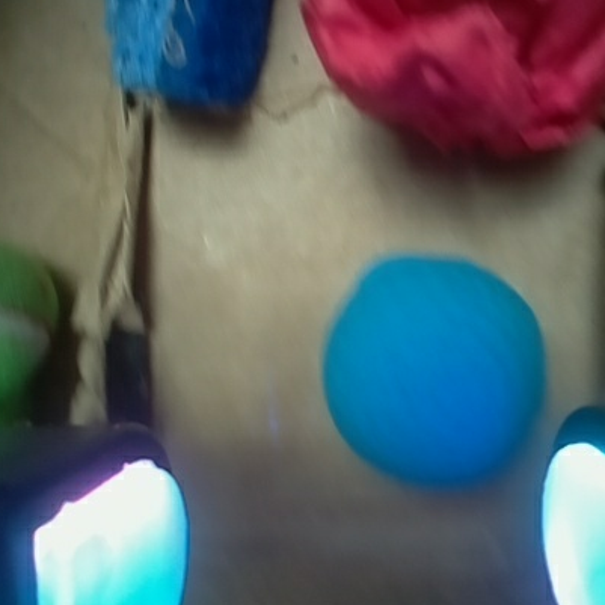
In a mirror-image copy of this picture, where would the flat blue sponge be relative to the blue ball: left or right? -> right
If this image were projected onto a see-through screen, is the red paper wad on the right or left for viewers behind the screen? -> left
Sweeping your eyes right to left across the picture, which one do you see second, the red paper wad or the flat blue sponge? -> the flat blue sponge
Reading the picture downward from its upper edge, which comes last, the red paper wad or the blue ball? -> the blue ball
